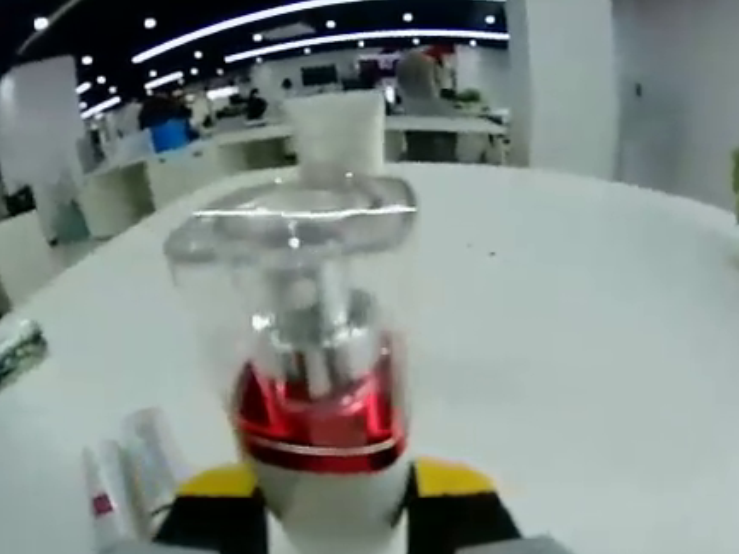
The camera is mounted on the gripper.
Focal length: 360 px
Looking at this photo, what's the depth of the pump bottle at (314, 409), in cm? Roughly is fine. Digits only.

7

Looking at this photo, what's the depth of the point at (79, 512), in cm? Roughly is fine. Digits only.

13

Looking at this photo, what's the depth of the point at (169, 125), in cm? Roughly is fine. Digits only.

247

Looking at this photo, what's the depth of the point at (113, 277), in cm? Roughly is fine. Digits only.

43

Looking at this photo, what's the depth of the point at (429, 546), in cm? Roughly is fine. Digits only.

6

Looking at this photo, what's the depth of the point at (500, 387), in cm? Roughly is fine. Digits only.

23

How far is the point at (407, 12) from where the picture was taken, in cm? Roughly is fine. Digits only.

462

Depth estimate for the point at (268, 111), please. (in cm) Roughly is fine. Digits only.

556

